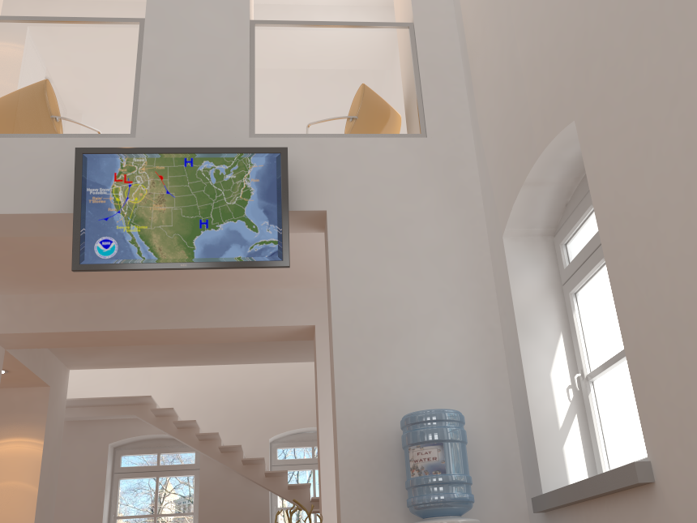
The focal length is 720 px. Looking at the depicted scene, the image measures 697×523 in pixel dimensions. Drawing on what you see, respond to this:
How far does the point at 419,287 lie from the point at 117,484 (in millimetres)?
7530

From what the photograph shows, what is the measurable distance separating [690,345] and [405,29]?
13.0 feet

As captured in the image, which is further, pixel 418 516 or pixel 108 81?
pixel 108 81

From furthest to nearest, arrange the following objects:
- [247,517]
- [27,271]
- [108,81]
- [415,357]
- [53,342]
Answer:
1. [247,517]
2. [53,342]
3. [27,271]
4. [108,81]
5. [415,357]

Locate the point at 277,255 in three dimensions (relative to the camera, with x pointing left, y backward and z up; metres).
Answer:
(0.47, -4.75, 0.04)

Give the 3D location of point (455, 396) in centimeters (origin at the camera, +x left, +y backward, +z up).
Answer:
(-67, -453, -85)

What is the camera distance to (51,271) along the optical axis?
667 centimetres

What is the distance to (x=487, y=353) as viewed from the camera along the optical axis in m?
4.66

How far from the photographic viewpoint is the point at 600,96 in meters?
3.20

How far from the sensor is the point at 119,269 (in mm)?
4639

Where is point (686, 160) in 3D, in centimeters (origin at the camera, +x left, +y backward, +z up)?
(-120, -253, 36)

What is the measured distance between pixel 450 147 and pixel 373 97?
2.34 ft

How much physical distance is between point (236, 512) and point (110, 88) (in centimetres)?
685

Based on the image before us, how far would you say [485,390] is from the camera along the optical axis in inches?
180

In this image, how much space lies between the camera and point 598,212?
324cm

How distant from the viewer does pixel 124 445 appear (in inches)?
424

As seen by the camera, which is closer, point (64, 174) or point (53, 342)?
point (64, 174)

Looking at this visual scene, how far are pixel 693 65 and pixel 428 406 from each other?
105 inches

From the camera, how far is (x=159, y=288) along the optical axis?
7179mm

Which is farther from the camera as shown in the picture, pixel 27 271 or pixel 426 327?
pixel 27 271

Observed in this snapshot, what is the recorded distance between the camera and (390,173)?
516 centimetres

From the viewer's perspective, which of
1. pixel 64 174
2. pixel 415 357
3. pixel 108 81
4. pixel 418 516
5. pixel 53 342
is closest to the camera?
pixel 418 516

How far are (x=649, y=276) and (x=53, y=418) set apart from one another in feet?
26.2
